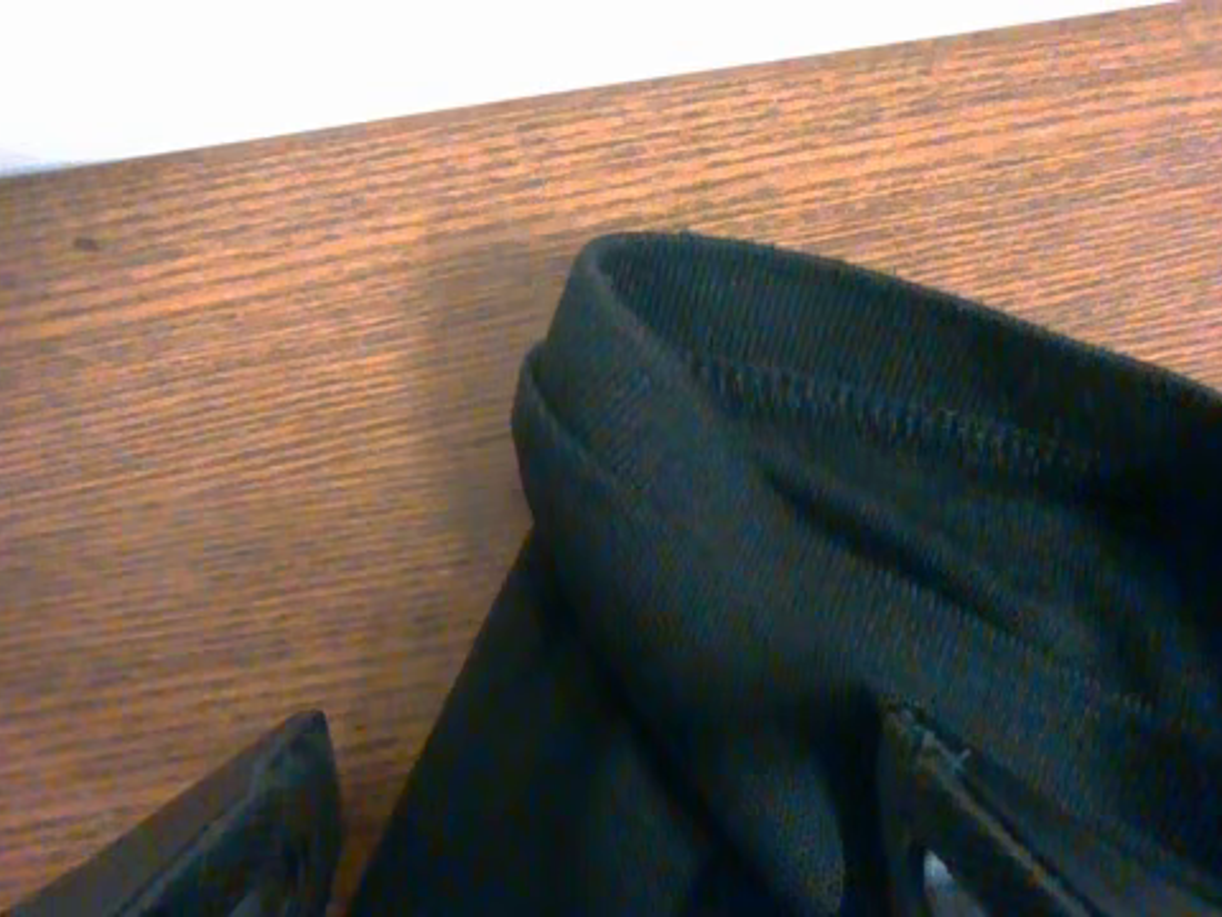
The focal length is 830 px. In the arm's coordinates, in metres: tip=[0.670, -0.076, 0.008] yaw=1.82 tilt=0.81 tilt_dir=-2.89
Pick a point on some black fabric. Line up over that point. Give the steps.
Black fabric: at (892, 505)
Spot straight below the gripper: (605, 753)
Error right in the image ≈ 0.037 m
Error up in the image ≈ 0.030 m
Image right, in the arm's axes = (cos(yaw), sin(yaw)) = (cos(1.82), sin(1.82)) = (-0.247, 0.969)
Image up, in the arm's axes = (-sin(yaw), cos(yaw)) = (-0.969, -0.247)
Move = error right × image right + error up × image up = 0.037 × (-0.247, 0.969) + 0.030 × (-0.969, -0.247) = (-0.038, 0.028) m
Target = tip + move = (0.670, -0.076) + (-0.038, 0.028) = (0.632, -0.048) m
Distance to move = √((-0.038)² + 0.028²) = 0.047 m
Lined up before moving (within 0.02 m)? 0.047 ≥ 0.02, so no
